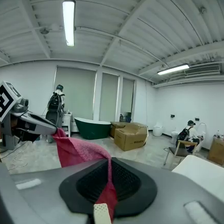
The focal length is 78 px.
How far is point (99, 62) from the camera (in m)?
2.606
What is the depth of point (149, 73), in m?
3.289
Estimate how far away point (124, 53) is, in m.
2.170
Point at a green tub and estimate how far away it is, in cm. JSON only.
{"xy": [91, 127], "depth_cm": 241.2}
